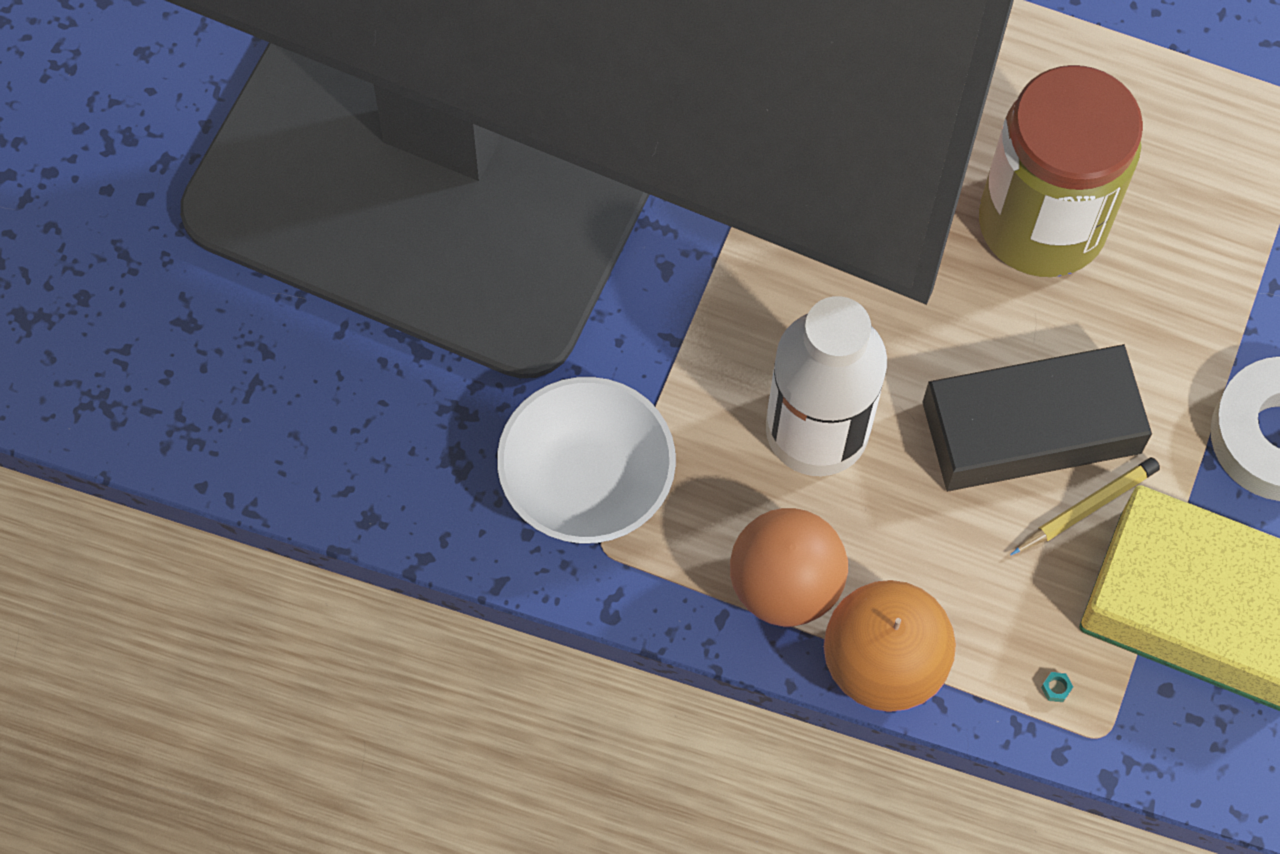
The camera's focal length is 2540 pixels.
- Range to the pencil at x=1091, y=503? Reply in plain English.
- The pencil at x=1091, y=503 appears at a camera distance of 1.25 m.
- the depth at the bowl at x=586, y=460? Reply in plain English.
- The camera depth at the bowl at x=586, y=460 is 1.26 m.
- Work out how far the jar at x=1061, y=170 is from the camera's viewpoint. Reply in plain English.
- Seen from the camera, the jar at x=1061, y=170 lies at a depth of 1.21 m.
